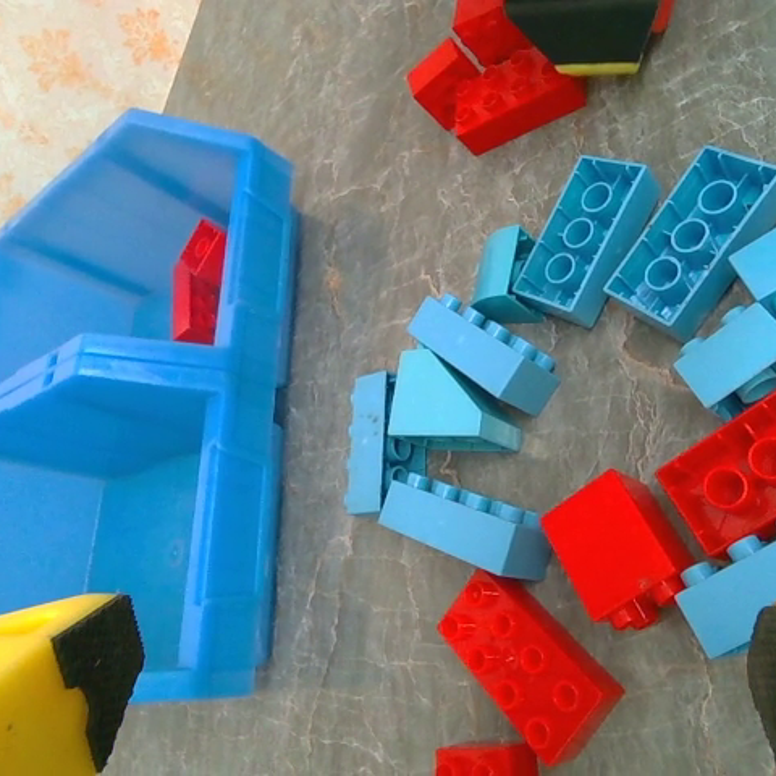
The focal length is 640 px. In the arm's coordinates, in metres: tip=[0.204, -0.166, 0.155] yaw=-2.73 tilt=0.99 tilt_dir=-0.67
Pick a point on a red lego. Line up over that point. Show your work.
Red lego: at (529, 663)
Where the gripper would land: (688, 631)
Gap right in the picture: about -0.059 m
Gap up in the picture: about -0.009 m
Picture right, in the arm's axes = (cos(yaw), sin(yaw)) = (cos(-2.73), sin(-2.73)) = (-0.916, -0.400)
Picture up, in the arm's axes = (-sin(yaw), cos(yaw)) = (0.400, -0.916)
Move = gap right * picture right + gap up * picture up = -0.059 * (-0.916, -0.400) + (-0.009) * (0.400, -0.916) = (0.050, 0.032) m
New position = tip + move = (0.204, -0.166) + (0.050, 0.032) = (0.254, -0.134) m
Distance to move = sqrt(0.050^2 + 0.032^2) = 0.059 m
Already lined up (within 0.02 m)? 0.059 >= 0.02, so no
